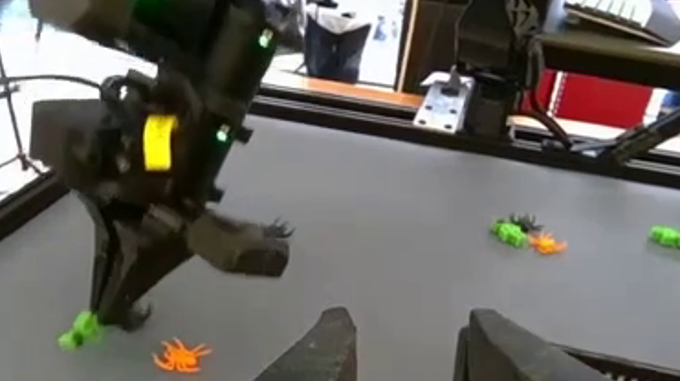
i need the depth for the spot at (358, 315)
The camera is separated from the spot at (358, 315) by 42.0 centimetres.
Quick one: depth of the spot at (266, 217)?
The spot at (266, 217) appears at a camera distance of 53.0 centimetres.
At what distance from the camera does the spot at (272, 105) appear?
The depth of the spot at (272, 105) is 73.3 centimetres.
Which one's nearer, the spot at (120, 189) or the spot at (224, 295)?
Checking the spot at (120, 189) against the spot at (224, 295), the one with less depth is the spot at (120, 189).
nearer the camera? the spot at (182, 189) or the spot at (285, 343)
Between the spot at (182, 189) and the spot at (285, 343), the lens is nearest to the spot at (182, 189).
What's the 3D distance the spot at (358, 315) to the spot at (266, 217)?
The distance of the spot at (358, 315) from the spot at (266, 217) is about 15.0 centimetres.
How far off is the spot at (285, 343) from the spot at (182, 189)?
Going straight from the spot at (182, 189) to the spot at (285, 343) covers 13.1 centimetres.
